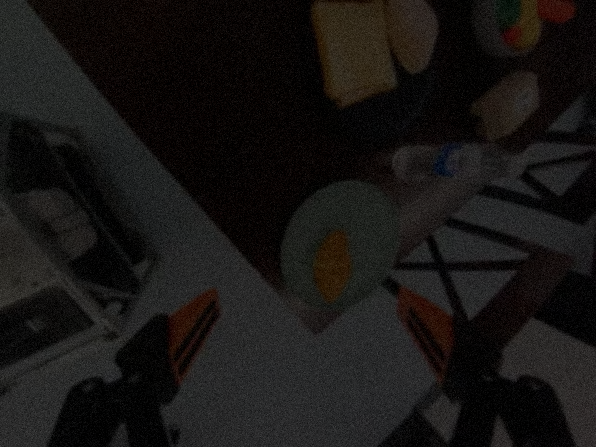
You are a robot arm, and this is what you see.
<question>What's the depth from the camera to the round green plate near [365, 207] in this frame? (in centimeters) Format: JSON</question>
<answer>{"value_cm": 42.7}</answer>
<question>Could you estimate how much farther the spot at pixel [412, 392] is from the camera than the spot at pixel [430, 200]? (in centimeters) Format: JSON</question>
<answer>{"value_cm": 167.6}</answer>
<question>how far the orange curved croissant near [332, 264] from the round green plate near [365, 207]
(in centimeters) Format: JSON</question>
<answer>{"value_cm": 12.9}</answer>
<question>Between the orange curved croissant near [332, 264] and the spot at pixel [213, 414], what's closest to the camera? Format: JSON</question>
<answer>{"value": "orange curved croissant near [332, 264]"}</answer>
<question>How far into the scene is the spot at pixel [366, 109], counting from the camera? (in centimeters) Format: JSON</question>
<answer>{"value_cm": 37.7}</answer>
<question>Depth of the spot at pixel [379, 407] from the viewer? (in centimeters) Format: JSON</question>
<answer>{"value_cm": 203.6}</answer>
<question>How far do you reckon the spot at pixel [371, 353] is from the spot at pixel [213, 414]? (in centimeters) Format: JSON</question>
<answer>{"value_cm": 117.4}</answer>
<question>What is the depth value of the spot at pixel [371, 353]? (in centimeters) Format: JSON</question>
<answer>{"value_cm": 175.7}</answer>
